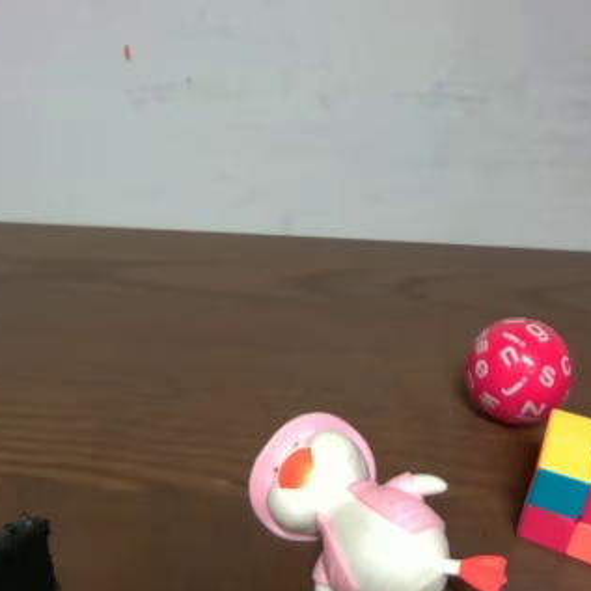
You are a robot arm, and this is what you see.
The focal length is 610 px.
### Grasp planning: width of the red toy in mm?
~59 millimetres

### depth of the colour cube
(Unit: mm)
~278 millimetres

